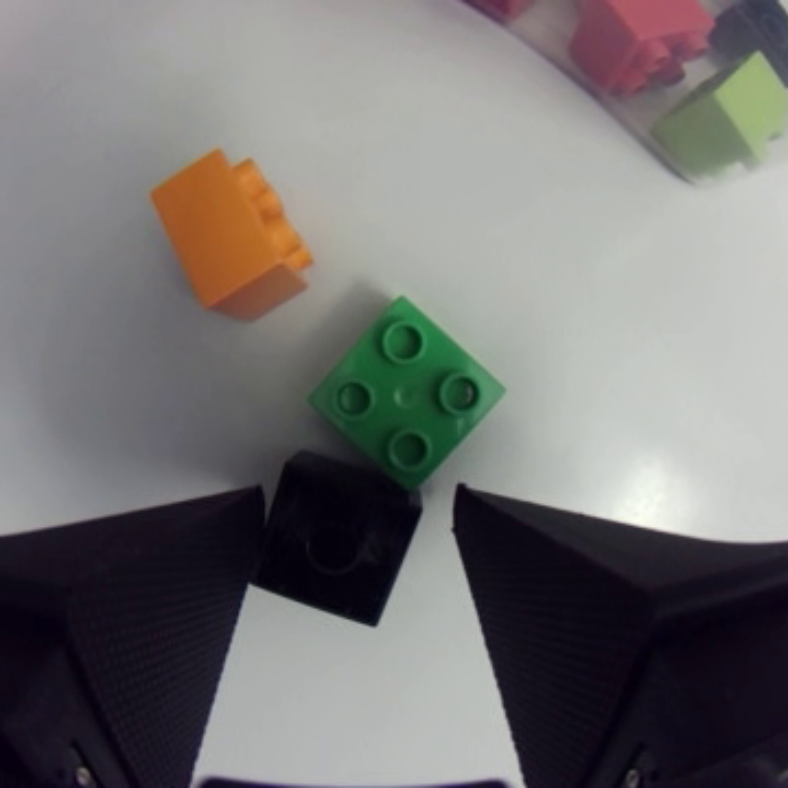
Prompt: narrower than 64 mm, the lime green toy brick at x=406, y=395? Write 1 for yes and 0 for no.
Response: 1

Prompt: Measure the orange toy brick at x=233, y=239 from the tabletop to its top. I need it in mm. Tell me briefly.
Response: It's 31 mm tall.

